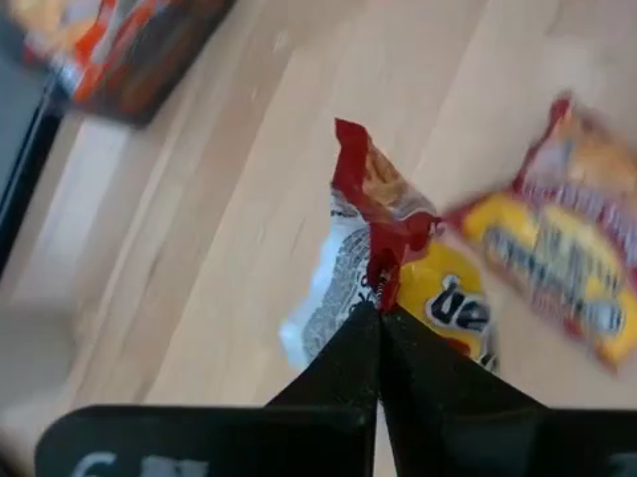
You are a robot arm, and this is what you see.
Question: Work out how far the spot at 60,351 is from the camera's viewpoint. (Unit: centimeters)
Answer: 43 cm

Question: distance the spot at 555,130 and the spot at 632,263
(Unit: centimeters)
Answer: 10 cm

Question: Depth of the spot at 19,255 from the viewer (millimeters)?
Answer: 470 mm

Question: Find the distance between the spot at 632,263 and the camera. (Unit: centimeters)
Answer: 25 cm

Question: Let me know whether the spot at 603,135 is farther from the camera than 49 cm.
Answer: no

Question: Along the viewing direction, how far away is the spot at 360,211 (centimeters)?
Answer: 12 cm

